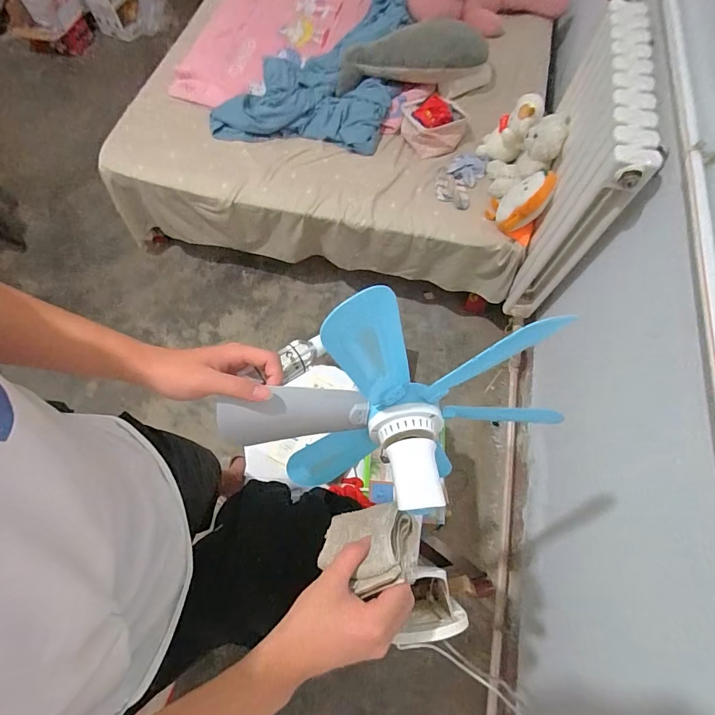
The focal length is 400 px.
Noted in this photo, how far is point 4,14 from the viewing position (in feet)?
5.942

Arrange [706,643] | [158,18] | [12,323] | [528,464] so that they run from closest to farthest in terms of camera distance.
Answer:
1. [12,323]
2. [706,643]
3. [528,464]
4. [158,18]

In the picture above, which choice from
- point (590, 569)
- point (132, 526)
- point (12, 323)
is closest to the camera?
point (12, 323)

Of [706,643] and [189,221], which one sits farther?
[189,221]

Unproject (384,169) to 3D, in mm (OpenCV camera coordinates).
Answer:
(88, -625, 1322)

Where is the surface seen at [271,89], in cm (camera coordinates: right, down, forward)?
(-28.8, -89.3, 132.5)

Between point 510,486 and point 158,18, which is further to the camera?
point 158,18

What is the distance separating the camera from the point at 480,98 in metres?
1.440

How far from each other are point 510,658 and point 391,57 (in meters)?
1.839

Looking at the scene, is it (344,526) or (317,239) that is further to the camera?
(317,239)

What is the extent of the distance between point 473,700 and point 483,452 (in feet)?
2.299

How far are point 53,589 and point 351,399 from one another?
286 mm

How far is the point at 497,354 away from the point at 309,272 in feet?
4.452

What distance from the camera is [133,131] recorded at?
4.478 ft

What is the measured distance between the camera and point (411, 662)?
1180mm

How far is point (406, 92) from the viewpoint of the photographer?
1.399 metres

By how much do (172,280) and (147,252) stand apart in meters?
0.152

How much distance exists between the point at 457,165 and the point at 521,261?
380 millimetres

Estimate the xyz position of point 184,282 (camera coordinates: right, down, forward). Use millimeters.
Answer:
(-746, -322, 1712)

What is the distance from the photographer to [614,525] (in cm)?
103.4

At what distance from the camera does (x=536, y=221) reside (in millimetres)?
1133

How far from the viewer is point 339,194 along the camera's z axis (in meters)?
1.297

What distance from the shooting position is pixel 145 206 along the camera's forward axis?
143.4 centimetres
